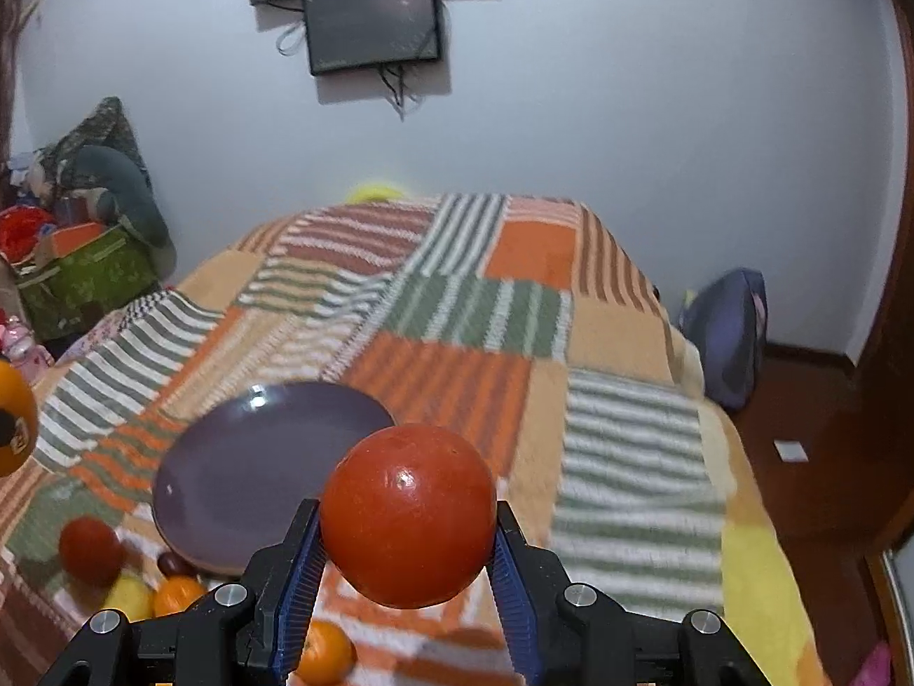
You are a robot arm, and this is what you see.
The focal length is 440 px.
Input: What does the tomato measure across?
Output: ~1.6 inches
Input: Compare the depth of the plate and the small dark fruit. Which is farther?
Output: The plate
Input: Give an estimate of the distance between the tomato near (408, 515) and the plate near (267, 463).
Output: ~10.1 inches
